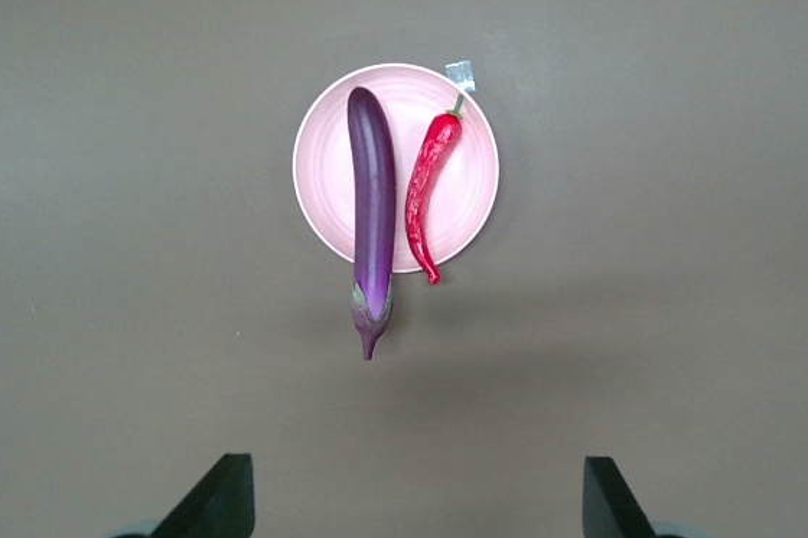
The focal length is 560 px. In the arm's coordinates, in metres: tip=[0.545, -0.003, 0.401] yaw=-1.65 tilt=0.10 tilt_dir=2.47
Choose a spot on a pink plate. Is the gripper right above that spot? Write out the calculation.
Pink plate: pixel (411, 93)
Spot straight below the gripper: (468, 250)
Error right in the image ≈ -0.051 m
Error up in the image ≈ 0.154 m
Image right, in the arm's axes = (cos(yaw), sin(yaw)) = (cos(-1.65), sin(-1.65)) = (-0.079, -0.997)
Image up, in the arm's axes = (-sin(yaw), cos(yaw)) = (0.997, -0.079)
Move = error right × image right + error up × image up = -0.051 × (-0.079, -0.997) + 0.154 × (0.997, -0.079) = (0.158, 0.039) m
Target = tip + move = (0.545, -0.003) + (0.158, 0.039) = (0.703, 0.036) m
Distance to move = √(0.158² + 0.039²) = 0.163 m
Lined up (within 0.02 m)? 0.163 ≥ 0.02, so no
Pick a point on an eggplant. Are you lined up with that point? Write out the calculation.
Eggplant: pixel (370, 134)
Spot straight below the gripper: (468, 250)
Error right in the image ≈ -0.085 m
Error up in the image ≈ 0.115 m
Image right, in the arm's axes = (cos(yaw), sin(yaw)) = (cos(-1.65), sin(-1.65)) = (-0.079, -0.997)
Image up, in the arm's axes = (-sin(yaw), cos(yaw)) = (0.997, -0.079)
Move = error right × image right + error up × image up = -0.085 × (-0.079, -0.997) + 0.115 × (0.997, -0.079) = (0.121, 0.076) m
Target = tip + move = (0.545, -0.003) + (0.121, 0.076) = (0.666, 0.073) m
Distance to move = √(0.121² + 0.076²) = 0.143 m
Lined up (within 0.02 m)? 0.143 ≥ 0.02, so no
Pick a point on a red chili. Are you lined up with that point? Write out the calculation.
Red chili: pixel (443, 134)
Spot straight below the gripper: (468, 250)
Error right in the image ≈ -0.020 m
Error up in the image ≈ 0.113 m
Image right, in the arm's axes = (cos(yaw), sin(yaw)) = (cos(-1.65), sin(-1.65)) = (-0.079, -0.997)
Image up, in the arm's axes = (-sin(yaw), cos(yaw)) = (0.997, -0.079)
Move = error right × image right + error up × image up = -0.020 × (-0.079, -0.997) + 0.113 × (0.997, -0.079) = (0.114, 0.011) m
Target = tip + move = (0.545, -0.003) + (0.114, 0.011) = (0.659, 0.008) m
Distance to move = √(0.114² + 0.011²) = 0.115 m
Lined up (within 0.02 m)? 0.115 ≥ 0.02, so no
